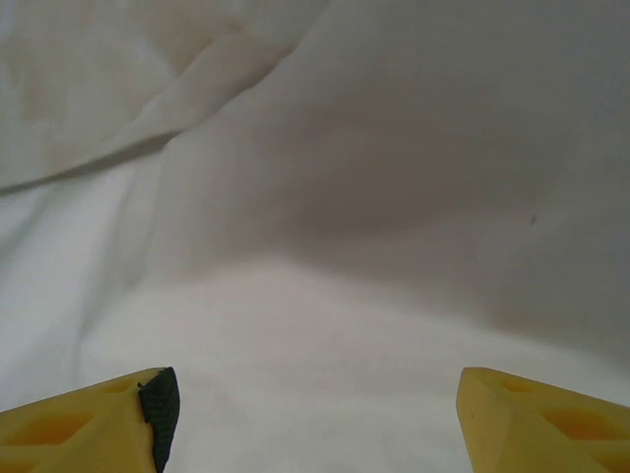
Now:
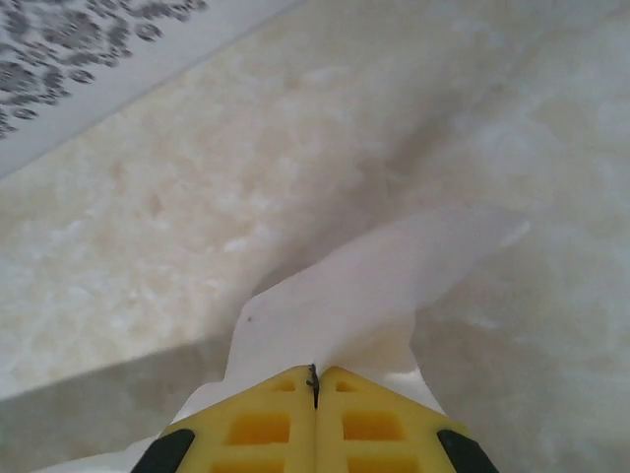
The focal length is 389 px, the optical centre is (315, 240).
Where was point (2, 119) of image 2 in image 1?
out of view
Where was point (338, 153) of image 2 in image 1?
out of view
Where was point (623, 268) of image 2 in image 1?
out of view
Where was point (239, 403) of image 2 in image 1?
on the gripper
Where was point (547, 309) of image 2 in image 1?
out of view
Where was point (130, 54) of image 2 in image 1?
out of view
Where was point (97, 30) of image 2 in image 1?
out of view
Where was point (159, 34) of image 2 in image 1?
out of view
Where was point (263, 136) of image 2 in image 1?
out of view
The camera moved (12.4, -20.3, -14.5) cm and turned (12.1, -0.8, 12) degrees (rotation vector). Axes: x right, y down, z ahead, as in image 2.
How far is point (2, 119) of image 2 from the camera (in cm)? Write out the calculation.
In image 1: out of view, so can't triangulate
Depth by eye ~ 27.2 cm
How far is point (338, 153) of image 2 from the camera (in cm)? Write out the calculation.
In image 1: out of view, so can't triangulate
Depth by eye ~ 23.1 cm
